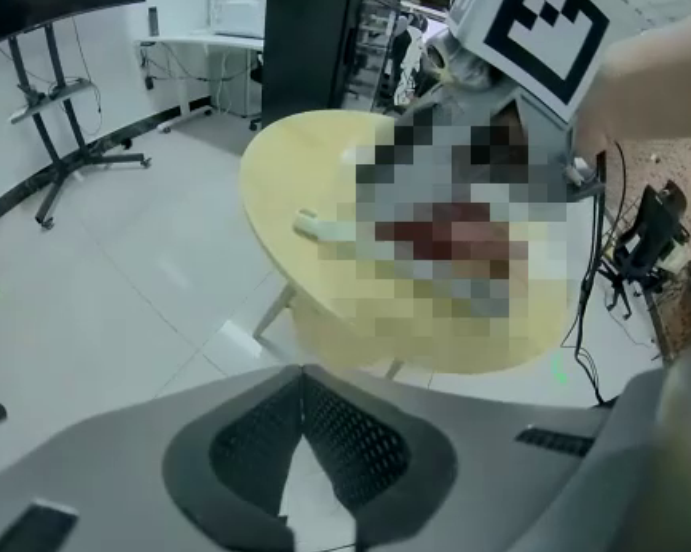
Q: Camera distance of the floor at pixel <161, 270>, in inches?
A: 49 inches
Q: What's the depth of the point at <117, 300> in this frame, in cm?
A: 103 centimetres
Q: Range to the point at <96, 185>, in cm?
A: 135 centimetres
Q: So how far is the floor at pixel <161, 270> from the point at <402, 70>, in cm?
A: 438 centimetres
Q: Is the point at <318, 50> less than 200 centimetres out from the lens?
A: Yes
